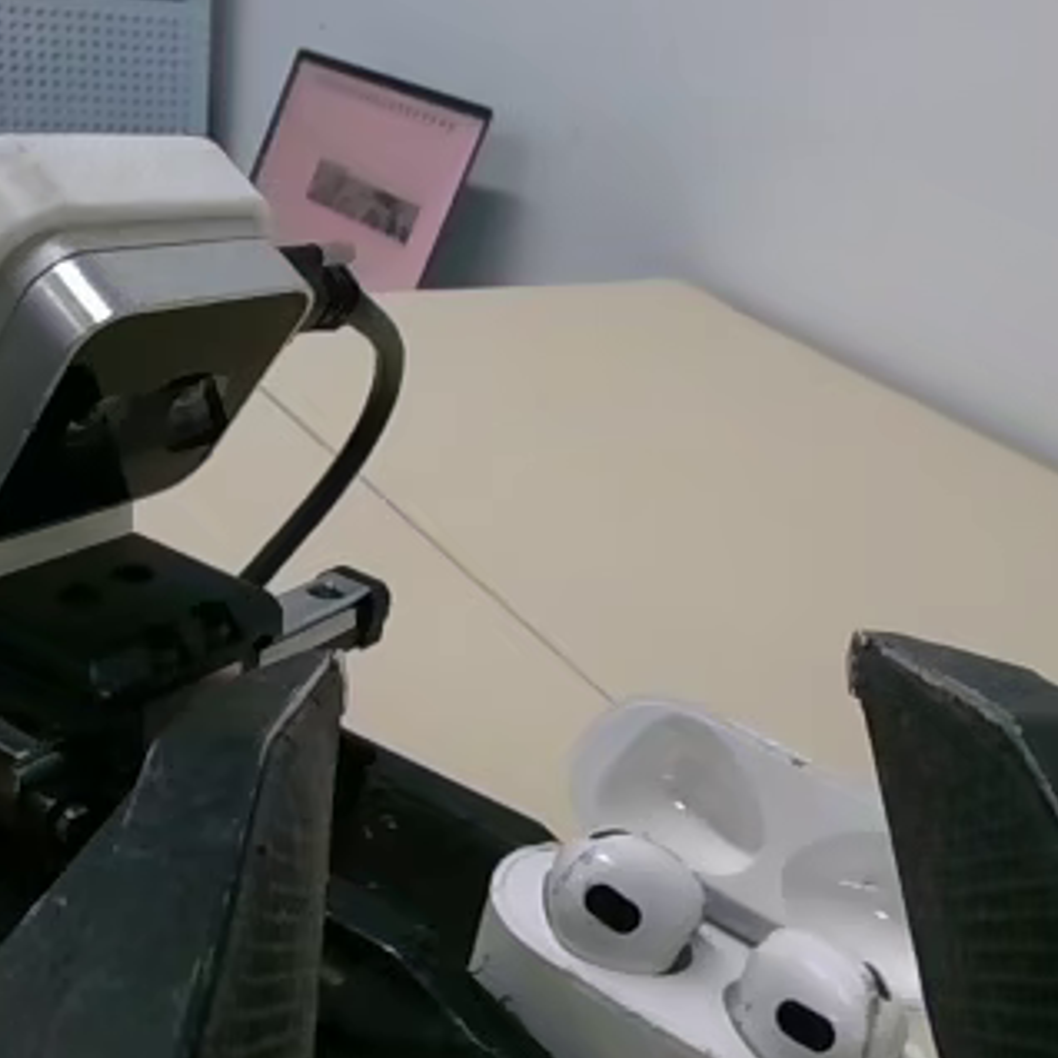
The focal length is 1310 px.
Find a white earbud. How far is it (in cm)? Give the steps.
Position in the image: (620, 893)
Opposite edges: (554, 869), (691, 937)
Size in the image = √((691 − 554)² + (937 − 869)²) = 153 px
Actual size ≈ 1.6 cm
Depth = focal length × actual size / size in the image = 1310 × 1.6 / 153 = 13.7 cm
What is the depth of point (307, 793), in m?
0.09
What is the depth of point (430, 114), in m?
1.17
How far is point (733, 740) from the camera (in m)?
0.15
